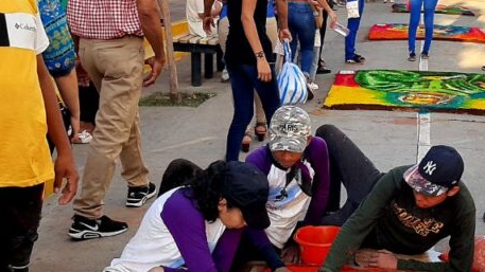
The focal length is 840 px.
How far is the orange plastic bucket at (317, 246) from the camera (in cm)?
416.8
